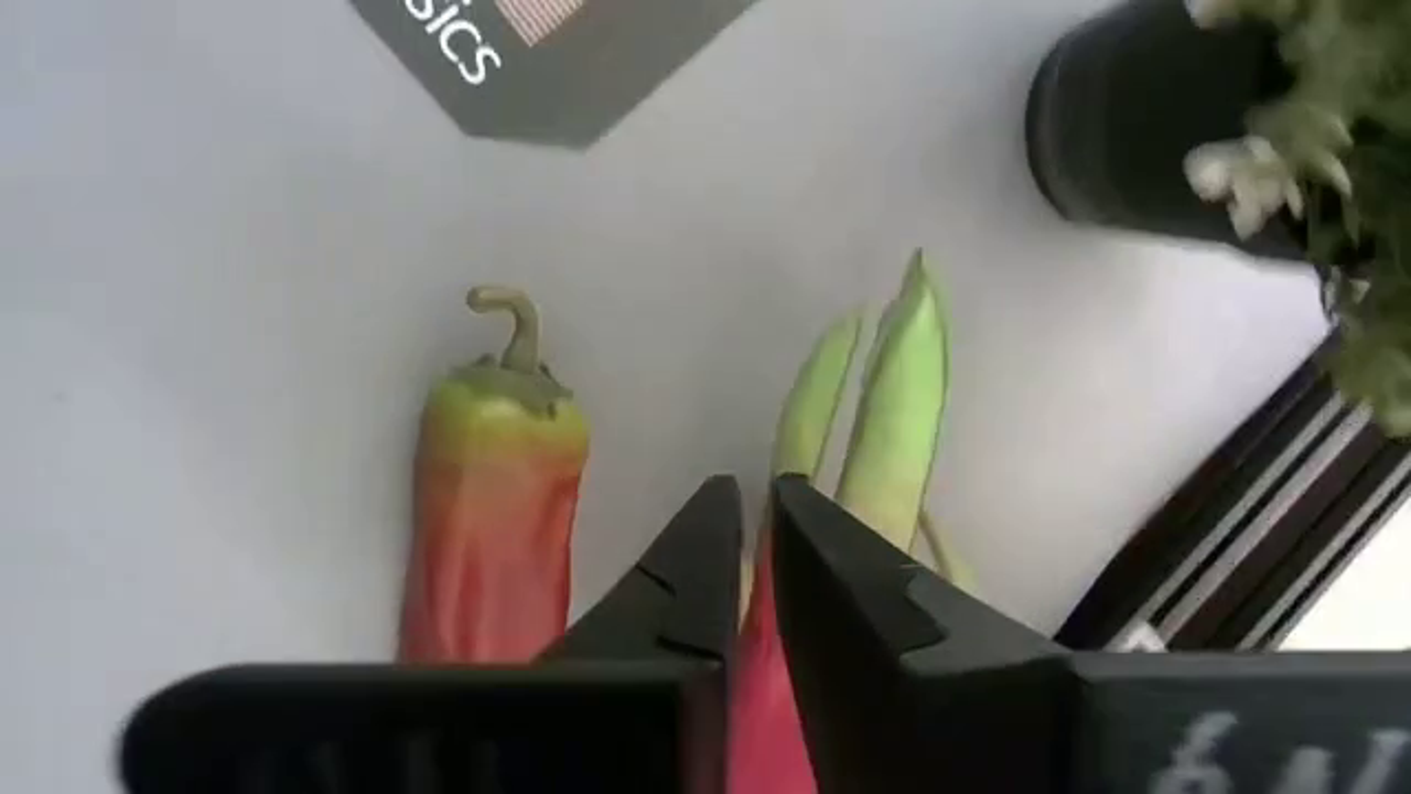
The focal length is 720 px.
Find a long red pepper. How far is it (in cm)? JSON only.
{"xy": [488, 519], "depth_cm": 15.7}
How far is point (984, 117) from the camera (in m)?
0.21
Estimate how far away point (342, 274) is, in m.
0.17
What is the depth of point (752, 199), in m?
0.19
